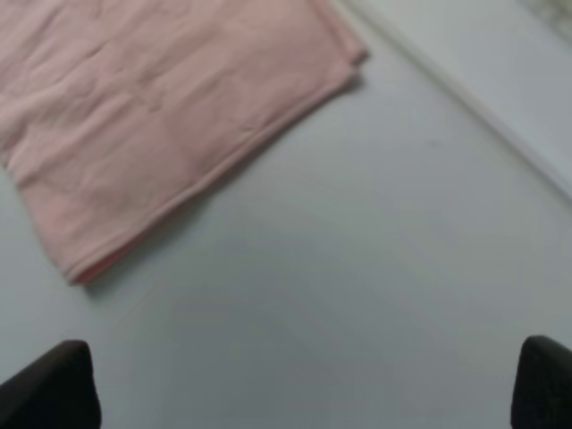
* **distance camera to pixel (x=249, y=305):** 30.7 cm.
* **distance between pixel (x=105, y=149) and the pink towel at (x=153, y=117):** 4.1 cm.
* **distance from pixel (x=486, y=52) to pixel (x=493, y=416):** 17.7 cm.
* **pixel (x=105, y=149) distance to camera:** 34.0 cm.
* **the pink towel at (x=153, y=117) camera range:** 32.4 cm.
